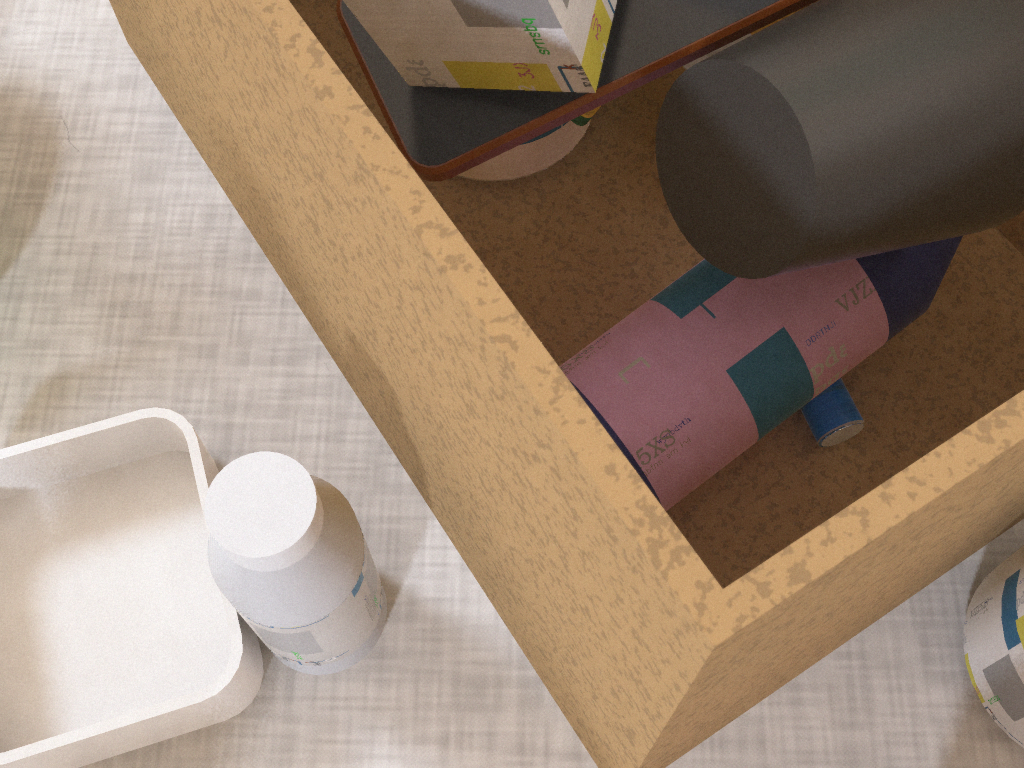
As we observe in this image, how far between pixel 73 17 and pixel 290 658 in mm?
318

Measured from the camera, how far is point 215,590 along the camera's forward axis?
426mm

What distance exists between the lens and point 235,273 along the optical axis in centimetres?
48.4

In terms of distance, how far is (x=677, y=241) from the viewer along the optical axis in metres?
0.485

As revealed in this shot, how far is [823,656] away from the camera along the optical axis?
0.410m

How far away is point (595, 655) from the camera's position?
299 millimetres

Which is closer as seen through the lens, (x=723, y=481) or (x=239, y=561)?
(x=239, y=561)

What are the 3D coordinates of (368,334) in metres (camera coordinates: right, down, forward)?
(-0.042, -0.015, 0.355)

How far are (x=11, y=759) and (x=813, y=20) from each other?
31.9cm

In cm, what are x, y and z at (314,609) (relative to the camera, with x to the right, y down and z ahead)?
(-5.7, 6.5, 34.6)

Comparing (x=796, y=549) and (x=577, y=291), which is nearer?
(x=796, y=549)

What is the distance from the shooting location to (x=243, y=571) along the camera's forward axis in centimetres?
33.4

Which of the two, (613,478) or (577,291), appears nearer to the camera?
(613,478)

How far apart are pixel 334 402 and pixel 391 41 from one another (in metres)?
0.170

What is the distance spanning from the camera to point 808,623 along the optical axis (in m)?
0.267

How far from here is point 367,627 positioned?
0.398 meters

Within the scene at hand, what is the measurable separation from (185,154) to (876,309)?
290mm

